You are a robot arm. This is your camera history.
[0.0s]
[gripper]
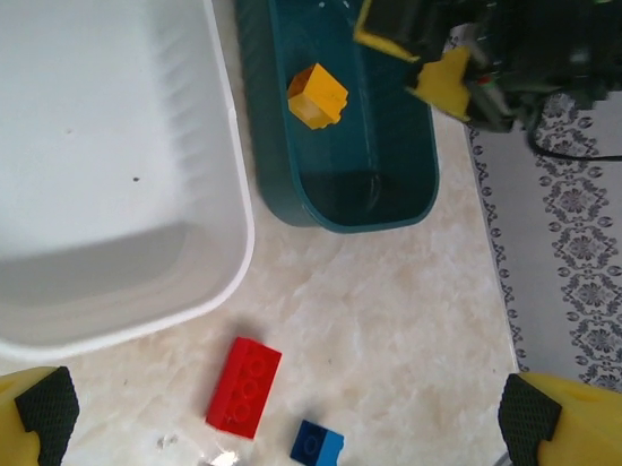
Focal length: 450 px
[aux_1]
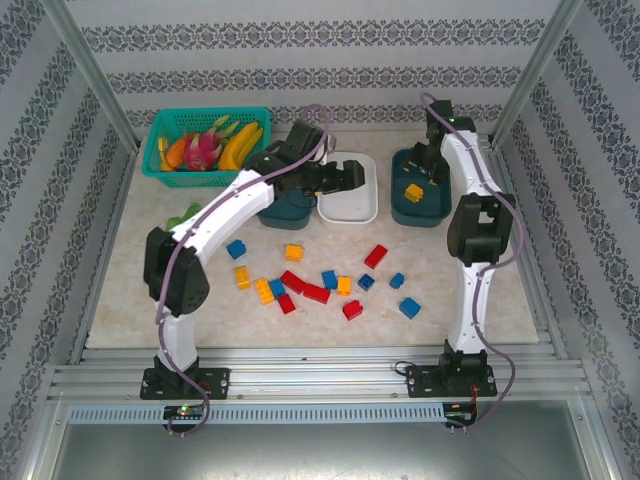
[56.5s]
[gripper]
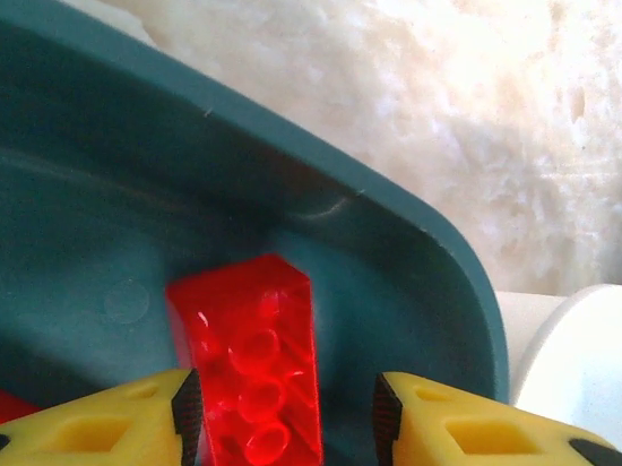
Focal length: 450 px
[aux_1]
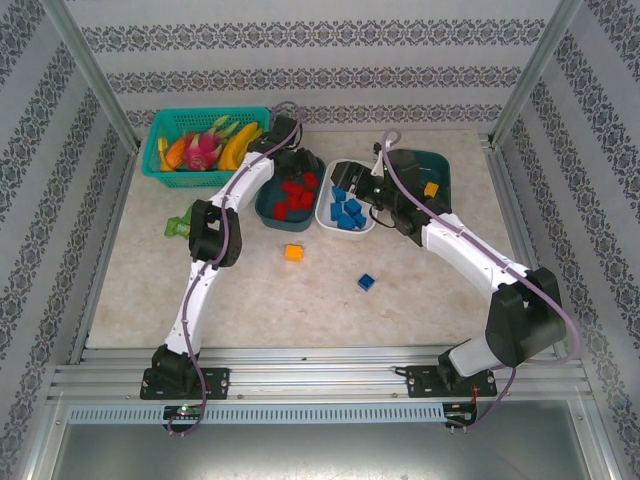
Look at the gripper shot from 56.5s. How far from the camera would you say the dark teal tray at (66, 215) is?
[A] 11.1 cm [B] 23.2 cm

[A] 11.1 cm

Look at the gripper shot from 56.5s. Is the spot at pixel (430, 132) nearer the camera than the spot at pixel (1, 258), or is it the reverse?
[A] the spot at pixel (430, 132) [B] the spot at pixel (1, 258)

[B] the spot at pixel (1, 258)

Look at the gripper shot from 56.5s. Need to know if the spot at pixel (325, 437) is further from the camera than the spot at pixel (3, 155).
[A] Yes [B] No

[A] Yes

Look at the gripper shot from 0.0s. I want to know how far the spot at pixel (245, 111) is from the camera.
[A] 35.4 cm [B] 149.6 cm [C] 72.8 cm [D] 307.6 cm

[A] 35.4 cm

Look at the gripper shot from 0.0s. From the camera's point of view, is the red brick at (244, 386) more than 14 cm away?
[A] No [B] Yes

[B] Yes

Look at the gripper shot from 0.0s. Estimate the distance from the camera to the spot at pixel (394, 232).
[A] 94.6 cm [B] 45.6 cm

[B] 45.6 cm

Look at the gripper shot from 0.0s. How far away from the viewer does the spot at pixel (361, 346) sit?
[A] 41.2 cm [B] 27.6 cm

[A] 41.2 cm

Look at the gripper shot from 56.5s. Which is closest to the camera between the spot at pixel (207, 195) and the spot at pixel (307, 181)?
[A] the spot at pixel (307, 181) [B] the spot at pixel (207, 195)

[A] the spot at pixel (307, 181)

